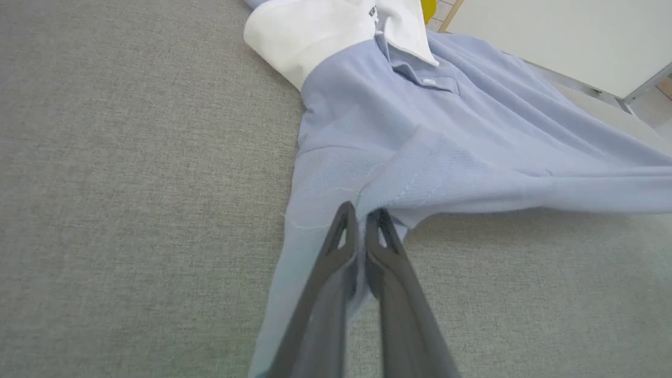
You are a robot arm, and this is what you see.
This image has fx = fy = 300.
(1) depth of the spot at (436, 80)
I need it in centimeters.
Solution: Around 26.0 centimeters.
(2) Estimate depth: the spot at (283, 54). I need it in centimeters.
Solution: Around 21.9 centimeters.
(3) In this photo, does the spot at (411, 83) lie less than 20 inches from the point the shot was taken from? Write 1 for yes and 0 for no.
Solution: 1
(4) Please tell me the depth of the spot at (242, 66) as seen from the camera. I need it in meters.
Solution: Around 0.230 meters.
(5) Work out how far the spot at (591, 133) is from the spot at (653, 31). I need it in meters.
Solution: Around 1.314 meters.
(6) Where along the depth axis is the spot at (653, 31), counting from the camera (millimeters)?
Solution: Around 1009 millimeters.
